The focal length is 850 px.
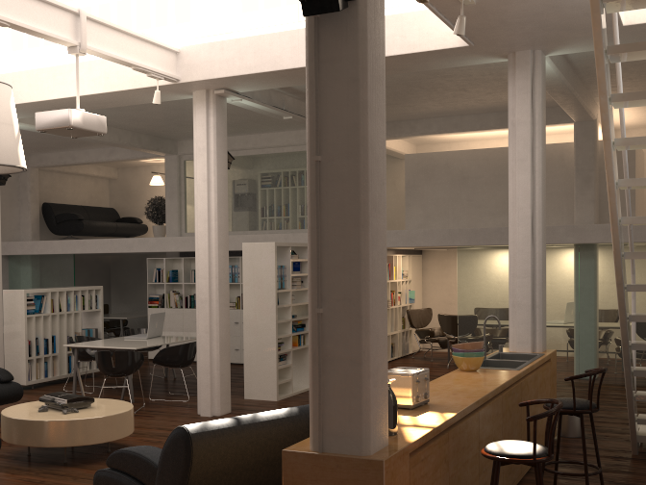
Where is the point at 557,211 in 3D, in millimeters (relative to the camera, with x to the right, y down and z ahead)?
(4727, -618, 17778)

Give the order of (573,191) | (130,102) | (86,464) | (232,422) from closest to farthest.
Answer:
(232,422)
(86,464)
(130,102)
(573,191)

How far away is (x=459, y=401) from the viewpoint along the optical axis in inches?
286

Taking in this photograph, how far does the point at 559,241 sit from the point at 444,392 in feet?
30.3

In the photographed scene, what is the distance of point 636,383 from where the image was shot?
16.1 metres

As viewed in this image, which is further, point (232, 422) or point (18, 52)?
point (18, 52)

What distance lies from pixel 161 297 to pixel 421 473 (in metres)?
15.3

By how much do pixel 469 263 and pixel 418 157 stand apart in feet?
9.44

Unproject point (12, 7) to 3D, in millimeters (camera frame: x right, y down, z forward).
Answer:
(-3429, -2602, 9345)

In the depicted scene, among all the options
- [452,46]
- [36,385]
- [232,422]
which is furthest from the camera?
[36,385]

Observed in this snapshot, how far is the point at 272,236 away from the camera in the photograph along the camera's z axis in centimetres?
1869

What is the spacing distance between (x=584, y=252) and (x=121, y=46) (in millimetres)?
9688

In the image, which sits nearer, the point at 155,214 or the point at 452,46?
the point at 452,46

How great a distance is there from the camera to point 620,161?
682 inches

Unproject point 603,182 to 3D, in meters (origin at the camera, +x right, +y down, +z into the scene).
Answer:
(5.52, -1.17, 17.45)

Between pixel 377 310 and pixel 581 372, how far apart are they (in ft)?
40.0

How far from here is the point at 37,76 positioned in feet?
44.1

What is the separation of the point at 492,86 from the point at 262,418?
32.0ft

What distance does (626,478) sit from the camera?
9.30 m

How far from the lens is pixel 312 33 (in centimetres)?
540

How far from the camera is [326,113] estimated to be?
17.6 ft

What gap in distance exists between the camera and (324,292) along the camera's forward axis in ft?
17.5

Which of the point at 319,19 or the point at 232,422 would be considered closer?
the point at 319,19
